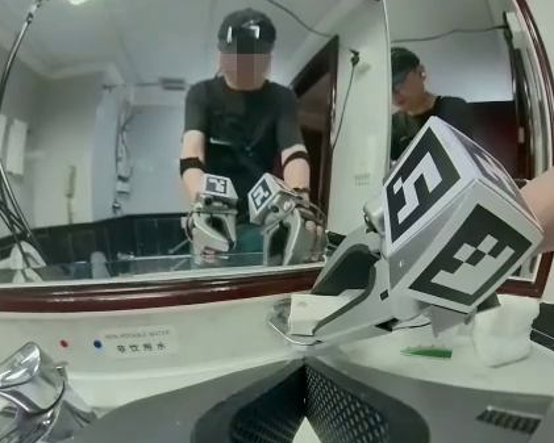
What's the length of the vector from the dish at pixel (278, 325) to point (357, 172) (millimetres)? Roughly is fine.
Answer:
713mm
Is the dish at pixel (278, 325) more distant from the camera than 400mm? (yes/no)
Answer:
No
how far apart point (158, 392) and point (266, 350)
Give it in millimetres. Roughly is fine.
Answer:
157mm
